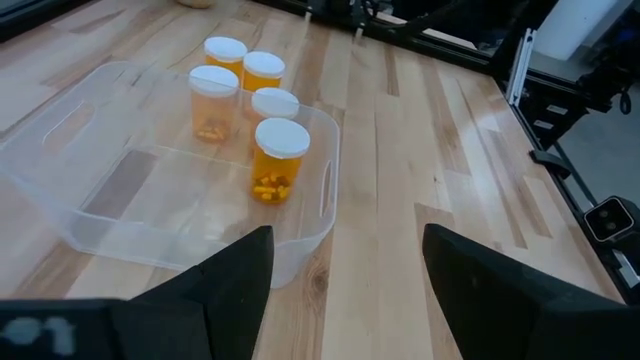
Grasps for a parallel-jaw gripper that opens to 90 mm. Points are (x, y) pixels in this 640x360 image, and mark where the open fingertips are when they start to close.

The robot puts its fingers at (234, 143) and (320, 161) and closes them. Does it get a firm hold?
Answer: Yes

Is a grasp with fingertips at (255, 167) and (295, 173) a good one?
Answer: No

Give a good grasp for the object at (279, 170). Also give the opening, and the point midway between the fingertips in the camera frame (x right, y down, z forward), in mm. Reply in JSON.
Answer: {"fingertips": [[240, 151], [313, 168]], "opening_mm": 65, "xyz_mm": [-39, -20, 284]}

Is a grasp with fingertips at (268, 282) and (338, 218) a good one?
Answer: Yes

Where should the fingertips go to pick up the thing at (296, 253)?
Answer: [[294, 236], [328, 265]]

